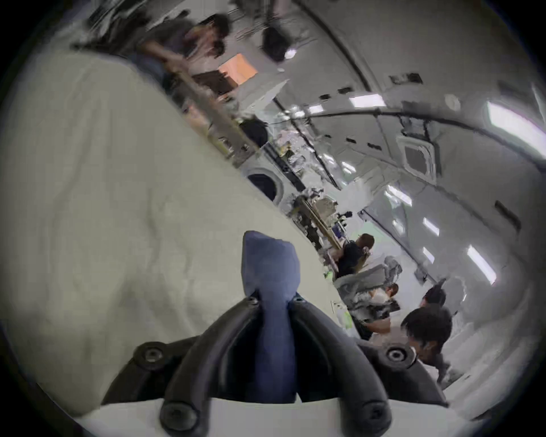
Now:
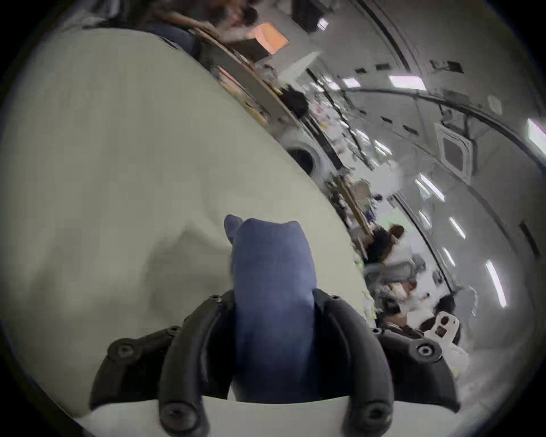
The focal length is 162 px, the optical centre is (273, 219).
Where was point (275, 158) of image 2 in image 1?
[230, 181]
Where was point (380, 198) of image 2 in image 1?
[350, 214]
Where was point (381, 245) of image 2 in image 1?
[351, 256]
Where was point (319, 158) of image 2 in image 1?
[280, 182]
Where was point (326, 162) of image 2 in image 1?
[287, 184]
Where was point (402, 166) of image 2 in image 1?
[369, 181]
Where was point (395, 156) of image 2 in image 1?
[361, 173]
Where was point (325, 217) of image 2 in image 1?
[286, 235]
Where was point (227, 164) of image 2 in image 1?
[174, 183]
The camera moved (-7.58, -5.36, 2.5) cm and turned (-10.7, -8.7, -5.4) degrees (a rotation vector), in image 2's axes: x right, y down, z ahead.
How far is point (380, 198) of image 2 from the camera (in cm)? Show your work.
Match in image 1: (350, 214)
Lens distortion: too large to triangulate
Depth by eye ~ 391.1 cm
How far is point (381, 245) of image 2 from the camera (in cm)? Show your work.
Match in image 1: (351, 256)
Lens distortion: too large to triangulate
Depth by eye ~ 142.4 cm
